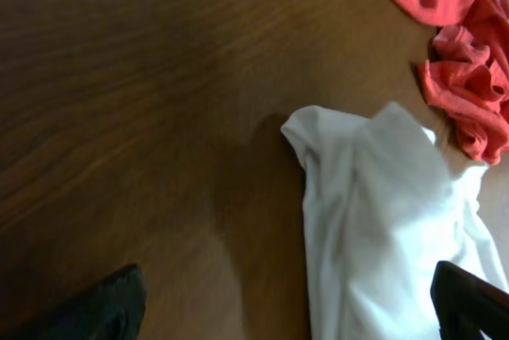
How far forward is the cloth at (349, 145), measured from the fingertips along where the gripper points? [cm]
8.8 cm
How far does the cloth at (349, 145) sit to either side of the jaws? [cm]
right: 3.3 cm
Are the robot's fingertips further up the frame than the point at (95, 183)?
no
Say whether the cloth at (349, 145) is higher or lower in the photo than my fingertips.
higher
